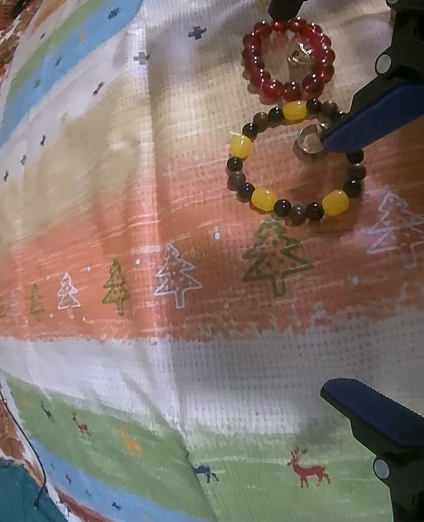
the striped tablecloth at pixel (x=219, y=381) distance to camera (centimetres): 16.3
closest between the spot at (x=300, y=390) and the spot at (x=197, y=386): spot at (x=300, y=390)
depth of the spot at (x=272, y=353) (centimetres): 14.7
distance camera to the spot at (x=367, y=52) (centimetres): 11.9
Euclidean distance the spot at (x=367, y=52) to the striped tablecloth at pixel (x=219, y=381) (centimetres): 22.8
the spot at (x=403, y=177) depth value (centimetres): 11.6
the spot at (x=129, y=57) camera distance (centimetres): 20.5
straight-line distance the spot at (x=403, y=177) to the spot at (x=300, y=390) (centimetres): 12.8
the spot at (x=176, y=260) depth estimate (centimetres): 17.9
